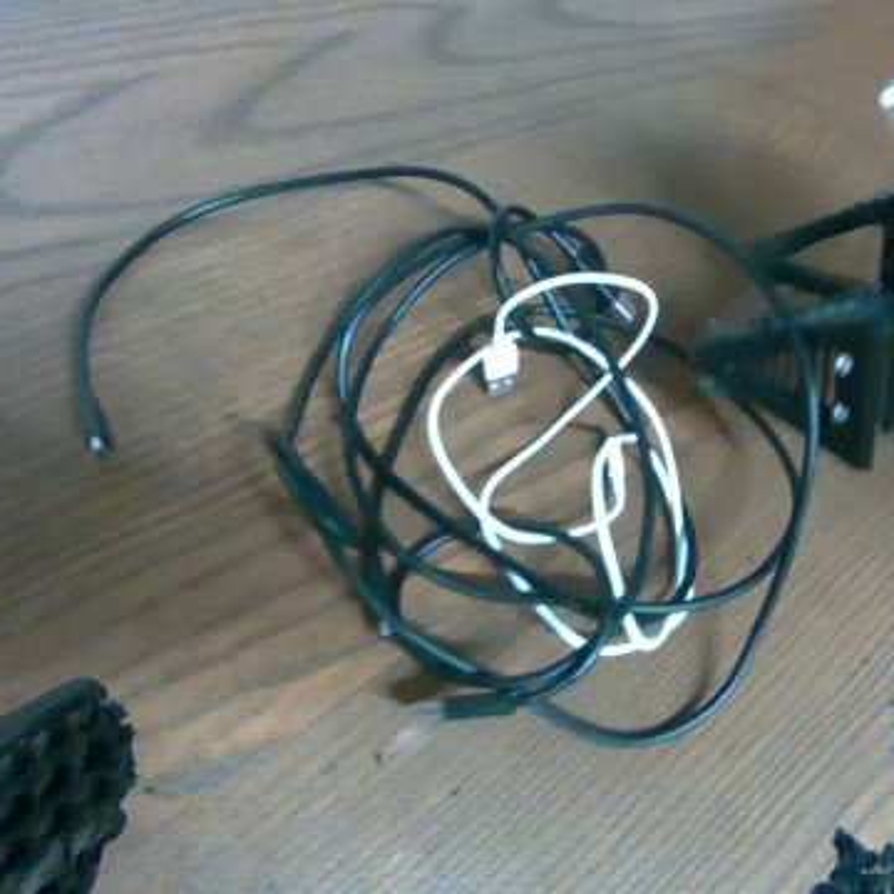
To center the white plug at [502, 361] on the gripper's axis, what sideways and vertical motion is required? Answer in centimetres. left 0.8 cm, then down 5.0 cm
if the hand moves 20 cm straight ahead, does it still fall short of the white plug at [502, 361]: yes
